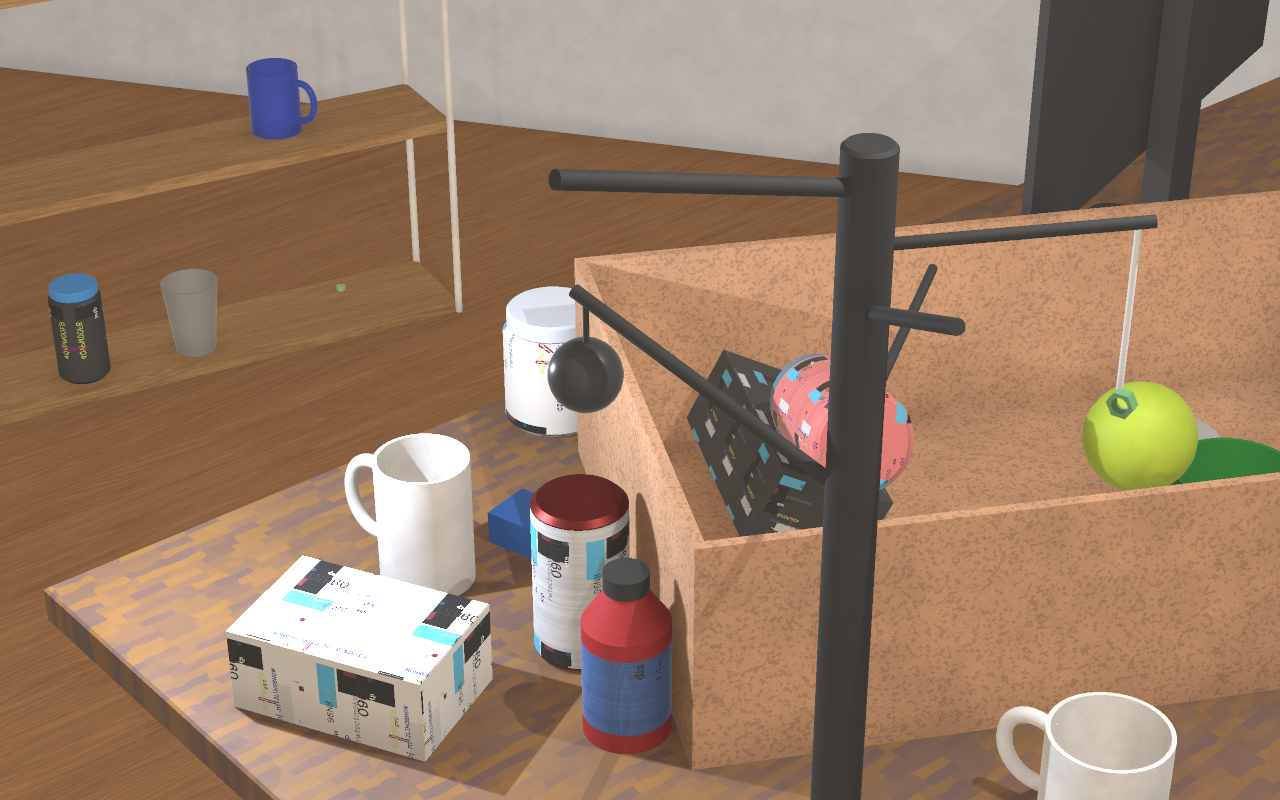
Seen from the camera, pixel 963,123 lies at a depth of 3.86 m.
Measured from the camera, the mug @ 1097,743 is 1.41 m away.
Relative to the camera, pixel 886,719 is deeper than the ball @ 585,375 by 0.24 m.
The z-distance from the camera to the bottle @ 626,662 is 1.43 m.
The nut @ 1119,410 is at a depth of 1.13 m.
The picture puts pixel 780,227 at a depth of 3.75 m.
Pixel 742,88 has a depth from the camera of 3.95 m.
